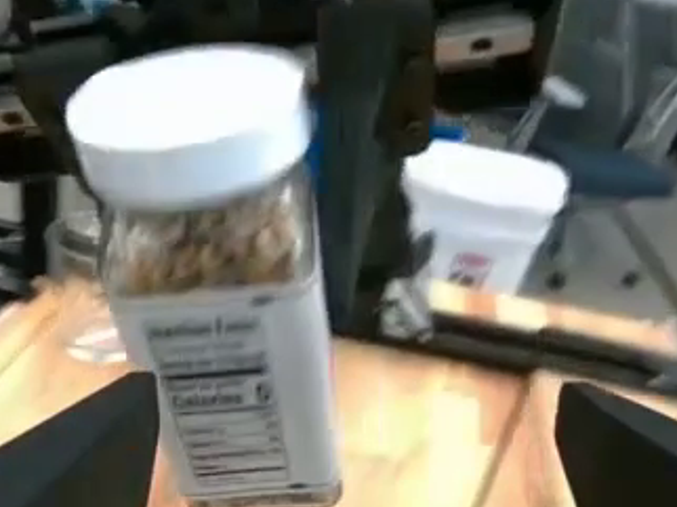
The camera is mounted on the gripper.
Which way should I jog the tool to line it up with the white-lidded spice jar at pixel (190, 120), left or right?
A. left
B. right
A
As viewed from the wrist camera, by how much is the white-lidded spice jar above or below the gripper's line?
A. down 4.2 cm
B. up 4.2 cm
B
